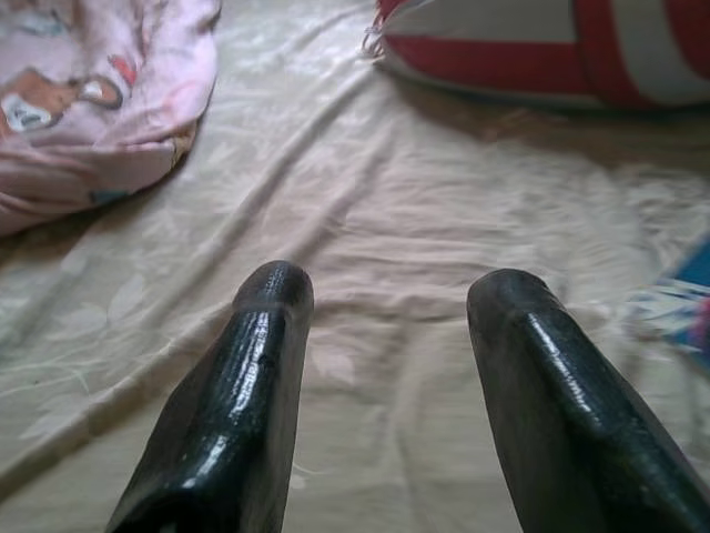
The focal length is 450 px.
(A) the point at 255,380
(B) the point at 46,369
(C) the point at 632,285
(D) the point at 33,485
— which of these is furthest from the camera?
(C) the point at 632,285

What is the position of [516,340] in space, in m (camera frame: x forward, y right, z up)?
(0.075, 0.027, -0.013)

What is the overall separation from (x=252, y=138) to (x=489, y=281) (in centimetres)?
50.9

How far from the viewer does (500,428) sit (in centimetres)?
8.7

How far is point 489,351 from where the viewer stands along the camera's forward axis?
0.299ft

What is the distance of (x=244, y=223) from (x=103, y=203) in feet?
0.453

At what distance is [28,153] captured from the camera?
1.270 feet

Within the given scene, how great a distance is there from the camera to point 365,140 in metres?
0.573

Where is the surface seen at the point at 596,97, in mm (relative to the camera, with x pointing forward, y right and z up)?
(629, 341, 240)

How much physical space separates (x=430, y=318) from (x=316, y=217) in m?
0.161

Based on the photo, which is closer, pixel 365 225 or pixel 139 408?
pixel 139 408

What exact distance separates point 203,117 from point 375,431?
0.466 meters

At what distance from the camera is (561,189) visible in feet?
1.723

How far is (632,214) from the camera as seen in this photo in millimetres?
498

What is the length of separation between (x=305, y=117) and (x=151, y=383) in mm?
413

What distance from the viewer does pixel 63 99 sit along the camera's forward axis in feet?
1.771

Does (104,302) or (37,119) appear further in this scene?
(37,119)

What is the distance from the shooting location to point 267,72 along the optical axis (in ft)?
2.282

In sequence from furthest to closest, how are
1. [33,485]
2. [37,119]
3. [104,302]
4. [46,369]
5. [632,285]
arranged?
[37,119] > [632,285] > [104,302] > [46,369] > [33,485]

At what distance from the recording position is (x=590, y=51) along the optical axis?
0.577 meters

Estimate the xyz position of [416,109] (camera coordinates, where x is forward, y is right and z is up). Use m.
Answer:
(0.647, 0.086, 0.227)

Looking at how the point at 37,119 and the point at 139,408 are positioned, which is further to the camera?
the point at 37,119

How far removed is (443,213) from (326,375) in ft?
0.762
